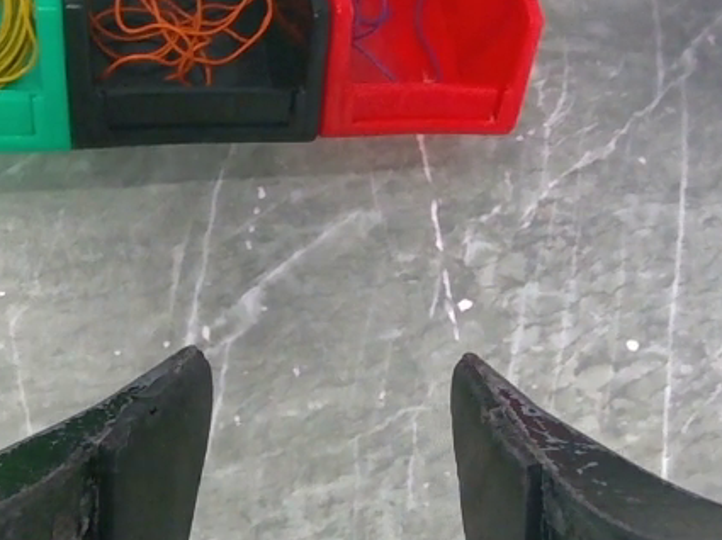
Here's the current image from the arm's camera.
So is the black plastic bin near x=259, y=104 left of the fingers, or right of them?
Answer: left
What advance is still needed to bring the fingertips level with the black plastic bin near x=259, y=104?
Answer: 21.5 cm
